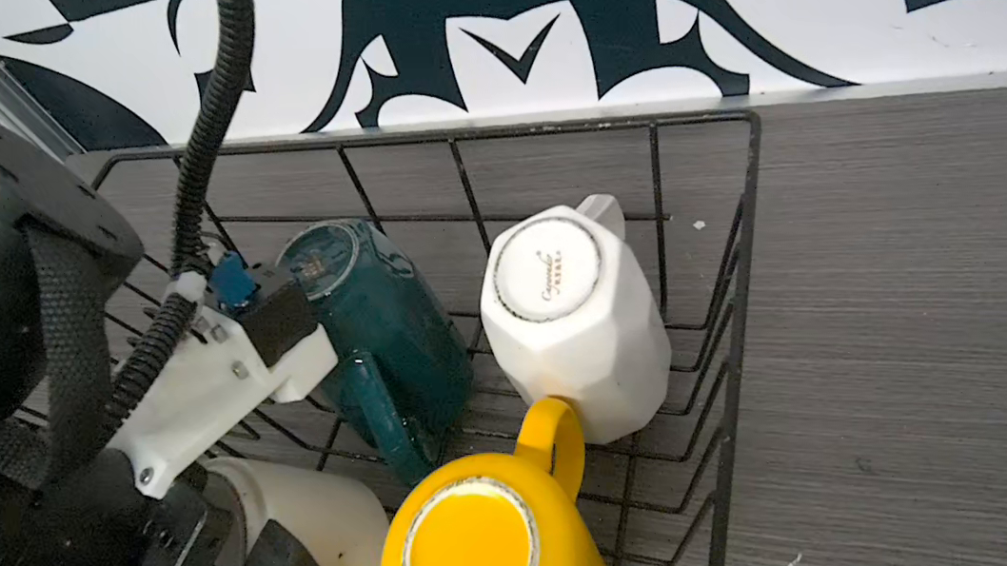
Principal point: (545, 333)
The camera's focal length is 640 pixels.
Estimate the offset from the camera to the looped handle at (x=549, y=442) in inches, expressed along x right, y up, z forward.
(0.6, -1.4, 10.4)
Give the position of the white mug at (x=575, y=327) in the camera frame (x right, y up, z forward), in inches.
(1.0, 0.3, 10.0)
